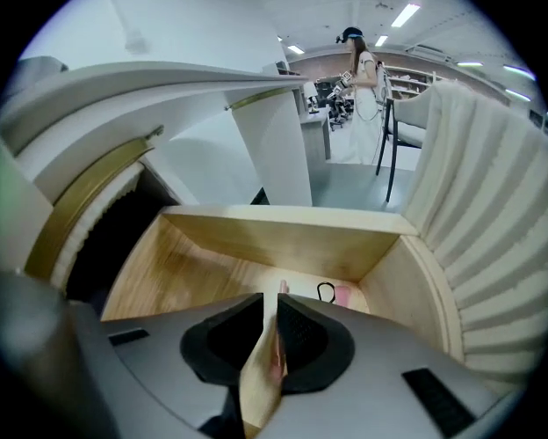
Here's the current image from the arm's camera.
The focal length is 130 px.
1. Depth of the drawer at [283, 238] from the viewer? Tell me briefly.
Close to 10 cm.
2. For this image, determine the depth of pixel [188, 178]. Tell me briefly.
Maybe 57 cm.
3. What's the depth to pixel [318, 137]? Tell me briefly.
Depth: 116 cm.
